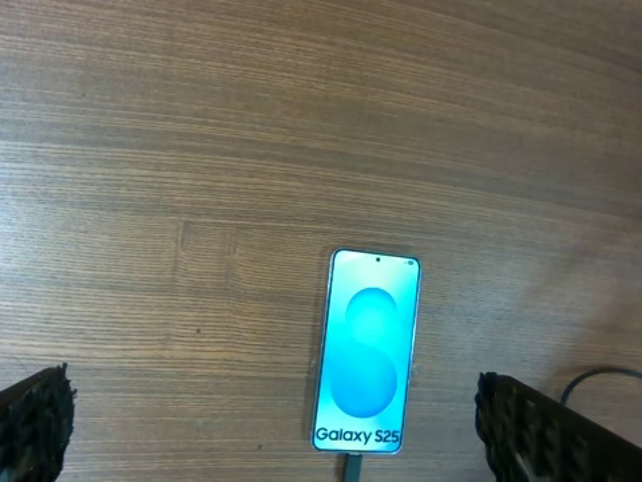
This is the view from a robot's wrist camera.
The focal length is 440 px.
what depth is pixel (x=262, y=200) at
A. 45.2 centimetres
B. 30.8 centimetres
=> B.
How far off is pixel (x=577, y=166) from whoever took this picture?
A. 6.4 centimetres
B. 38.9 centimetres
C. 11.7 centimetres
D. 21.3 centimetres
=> B.
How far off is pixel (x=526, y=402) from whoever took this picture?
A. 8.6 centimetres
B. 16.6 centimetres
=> A.
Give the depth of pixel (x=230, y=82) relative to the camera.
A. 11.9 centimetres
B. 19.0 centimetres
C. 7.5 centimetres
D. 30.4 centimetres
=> D.
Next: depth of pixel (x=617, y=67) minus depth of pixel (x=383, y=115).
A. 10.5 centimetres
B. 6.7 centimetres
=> B.
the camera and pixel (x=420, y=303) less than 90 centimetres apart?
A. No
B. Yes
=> B.
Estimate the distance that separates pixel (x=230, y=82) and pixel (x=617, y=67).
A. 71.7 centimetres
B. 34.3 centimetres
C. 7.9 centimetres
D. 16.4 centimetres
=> B.
